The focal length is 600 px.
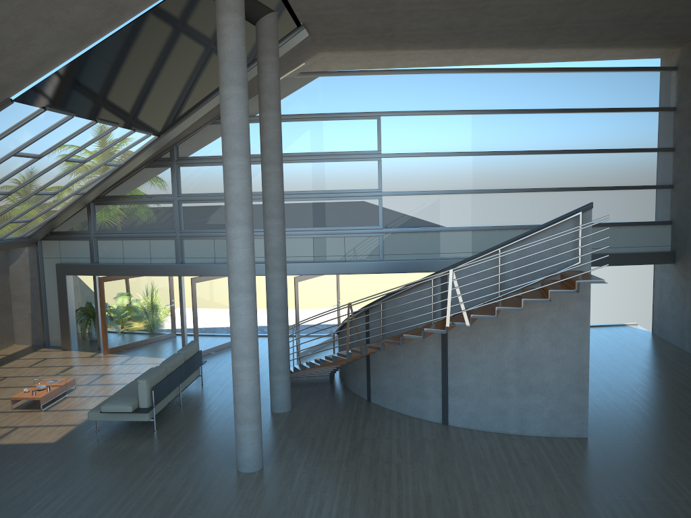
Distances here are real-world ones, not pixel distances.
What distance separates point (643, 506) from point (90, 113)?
9.89m

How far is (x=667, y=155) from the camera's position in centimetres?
1463

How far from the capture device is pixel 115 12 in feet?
24.6

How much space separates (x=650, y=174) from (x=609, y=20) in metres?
4.53

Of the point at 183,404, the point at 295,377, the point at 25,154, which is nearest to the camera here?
the point at 25,154

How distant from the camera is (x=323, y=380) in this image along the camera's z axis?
12.5 meters

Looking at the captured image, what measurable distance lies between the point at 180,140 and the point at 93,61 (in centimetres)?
617

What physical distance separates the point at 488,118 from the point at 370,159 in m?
2.95

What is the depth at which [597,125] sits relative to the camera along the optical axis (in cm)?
1442

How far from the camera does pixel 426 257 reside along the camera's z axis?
14.4m

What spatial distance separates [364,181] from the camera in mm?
14195

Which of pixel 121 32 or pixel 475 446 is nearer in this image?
pixel 121 32

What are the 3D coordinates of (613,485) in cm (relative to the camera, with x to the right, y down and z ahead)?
(348, 294, 778)

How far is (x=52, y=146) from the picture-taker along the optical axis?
34.1 feet

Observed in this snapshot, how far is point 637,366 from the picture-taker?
1295 centimetres

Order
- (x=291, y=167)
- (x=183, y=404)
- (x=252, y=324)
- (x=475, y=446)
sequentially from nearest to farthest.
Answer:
1. (x=252, y=324)
2. (x=475, y=446)
3. (x=183, y=404)
4. (x=291, y=167)

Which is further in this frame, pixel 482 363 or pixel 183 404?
pixel 183 404

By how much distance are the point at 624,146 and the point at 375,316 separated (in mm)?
8197

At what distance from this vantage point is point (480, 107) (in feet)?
46.4

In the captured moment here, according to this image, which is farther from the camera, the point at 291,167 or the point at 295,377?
the point at 291,167

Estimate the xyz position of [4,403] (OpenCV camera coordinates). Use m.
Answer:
(-6.59, 2.80, 11.56)

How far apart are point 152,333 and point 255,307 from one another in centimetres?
898

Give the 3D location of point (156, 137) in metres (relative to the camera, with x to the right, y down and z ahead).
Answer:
(-4.12, -2.64, 13.04)
